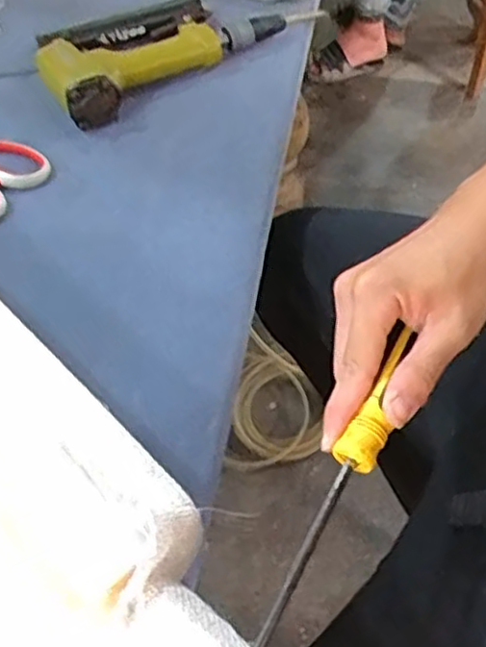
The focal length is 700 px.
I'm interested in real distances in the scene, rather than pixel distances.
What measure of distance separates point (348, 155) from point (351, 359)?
4.857ft

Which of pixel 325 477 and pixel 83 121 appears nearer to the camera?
pixel 83 121

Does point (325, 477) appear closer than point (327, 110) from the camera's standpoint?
Yes

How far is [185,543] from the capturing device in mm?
366

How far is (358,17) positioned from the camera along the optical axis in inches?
73.02

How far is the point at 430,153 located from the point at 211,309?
1.469 metres

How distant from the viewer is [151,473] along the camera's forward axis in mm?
378

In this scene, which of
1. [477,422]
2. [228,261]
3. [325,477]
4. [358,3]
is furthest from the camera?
[358,3]

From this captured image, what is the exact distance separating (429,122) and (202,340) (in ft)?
5.137

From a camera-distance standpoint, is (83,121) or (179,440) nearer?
(179,440)

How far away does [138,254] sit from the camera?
23.30 inches

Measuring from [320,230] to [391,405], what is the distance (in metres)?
0.349

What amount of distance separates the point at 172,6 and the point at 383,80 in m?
1.330

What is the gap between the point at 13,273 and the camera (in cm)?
57.4

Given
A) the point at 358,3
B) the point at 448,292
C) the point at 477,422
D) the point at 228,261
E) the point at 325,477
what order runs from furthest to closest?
the point at 358,3 → the point at 325,477 → the point at 228,261 → the point at 477,422 → the point at 448,292

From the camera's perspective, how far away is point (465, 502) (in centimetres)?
44.1

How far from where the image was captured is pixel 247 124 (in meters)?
0.680

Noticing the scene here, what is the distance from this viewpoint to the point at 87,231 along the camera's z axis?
1.975 ft

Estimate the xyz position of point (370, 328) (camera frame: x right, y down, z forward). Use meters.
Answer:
(0.069, 0.003, 0.368)

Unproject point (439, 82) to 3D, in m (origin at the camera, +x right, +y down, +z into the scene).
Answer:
(0.569, -0.698, 1.981)

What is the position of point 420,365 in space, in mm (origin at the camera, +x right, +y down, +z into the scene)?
(96, 23, 367)

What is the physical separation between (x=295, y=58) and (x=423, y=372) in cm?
48.7

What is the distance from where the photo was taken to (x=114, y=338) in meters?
0.538
